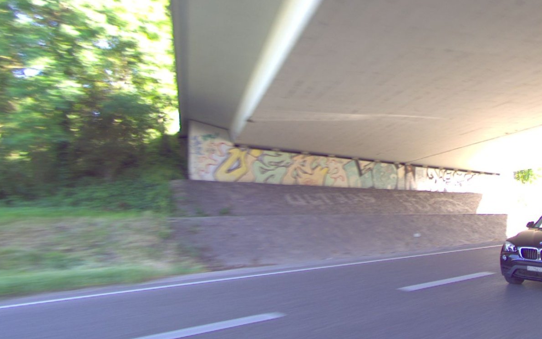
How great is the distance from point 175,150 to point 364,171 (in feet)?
41.1

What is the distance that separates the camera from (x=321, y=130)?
71.1 ft

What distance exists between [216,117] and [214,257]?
1010cm

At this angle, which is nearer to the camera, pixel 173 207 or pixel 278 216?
pixel 278 216

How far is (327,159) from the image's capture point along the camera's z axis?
92.0 feet

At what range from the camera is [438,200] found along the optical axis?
30504 millimetres

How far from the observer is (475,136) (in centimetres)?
2356

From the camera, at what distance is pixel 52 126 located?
16224 mm

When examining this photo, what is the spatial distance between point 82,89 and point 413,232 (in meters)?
15.1

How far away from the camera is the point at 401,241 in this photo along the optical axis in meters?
18.6

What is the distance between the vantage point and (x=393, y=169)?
31.7 m

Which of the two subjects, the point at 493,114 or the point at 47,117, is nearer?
the point at 47,117

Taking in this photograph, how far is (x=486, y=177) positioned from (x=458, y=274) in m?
33.8

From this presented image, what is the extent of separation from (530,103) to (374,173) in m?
14.4

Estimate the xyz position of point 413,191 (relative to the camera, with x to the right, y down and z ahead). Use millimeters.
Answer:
(9886, 1485, 30552)

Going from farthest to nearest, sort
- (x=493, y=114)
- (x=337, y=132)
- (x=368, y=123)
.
(x=337, y=132) → (x=368, y=123) → (x=493, y=114)

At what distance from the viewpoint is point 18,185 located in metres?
18.2

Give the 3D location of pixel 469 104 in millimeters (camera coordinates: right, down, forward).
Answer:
(7613, -2383, 16933)

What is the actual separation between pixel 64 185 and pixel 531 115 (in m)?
19.9

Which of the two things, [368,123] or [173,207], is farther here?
[368,123]

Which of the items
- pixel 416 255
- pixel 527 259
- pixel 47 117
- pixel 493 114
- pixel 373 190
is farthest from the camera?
pixel 373 190

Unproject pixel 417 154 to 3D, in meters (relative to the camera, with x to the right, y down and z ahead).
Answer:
(9.91, -0.98, 30.02)

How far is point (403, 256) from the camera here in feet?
40.3
